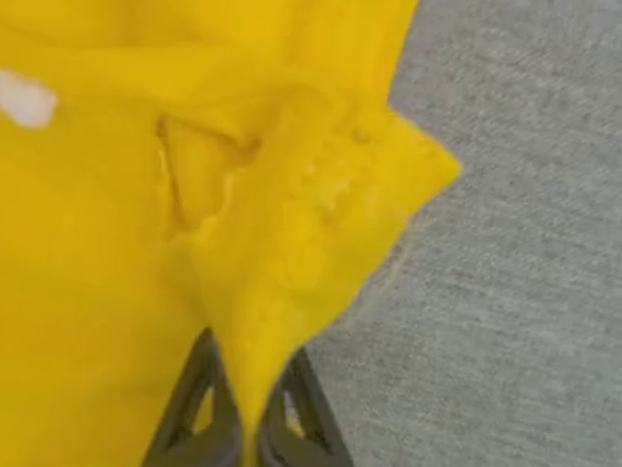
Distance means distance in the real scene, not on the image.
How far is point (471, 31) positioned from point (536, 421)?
2.55 inches

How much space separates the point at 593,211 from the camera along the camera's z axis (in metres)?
0.116

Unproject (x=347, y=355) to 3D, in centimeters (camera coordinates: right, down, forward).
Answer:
(0.6, 2.1, 11.8)

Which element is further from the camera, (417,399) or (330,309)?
(417,399)

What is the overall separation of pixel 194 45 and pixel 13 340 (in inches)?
2.35

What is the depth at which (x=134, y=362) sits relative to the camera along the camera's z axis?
115 millimetres

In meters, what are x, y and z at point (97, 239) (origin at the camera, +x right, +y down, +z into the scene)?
(-0.035, 0.001, 0.110)

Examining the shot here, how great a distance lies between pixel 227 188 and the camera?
3.96 inches

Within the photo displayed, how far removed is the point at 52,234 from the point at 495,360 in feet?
0.251

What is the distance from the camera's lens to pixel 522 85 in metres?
0.113

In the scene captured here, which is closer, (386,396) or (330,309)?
(330,309)

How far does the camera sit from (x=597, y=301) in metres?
0.118

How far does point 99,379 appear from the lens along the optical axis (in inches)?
4.58

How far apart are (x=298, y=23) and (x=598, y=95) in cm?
4.8

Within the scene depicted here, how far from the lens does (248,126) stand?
100mm

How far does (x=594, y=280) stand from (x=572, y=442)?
0.028 metres

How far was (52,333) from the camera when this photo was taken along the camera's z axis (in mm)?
114

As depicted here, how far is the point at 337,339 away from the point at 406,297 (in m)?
0.013

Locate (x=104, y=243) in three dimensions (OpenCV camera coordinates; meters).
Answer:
(-0.034, 0.002, 0.110)

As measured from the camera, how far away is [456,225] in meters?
0.115
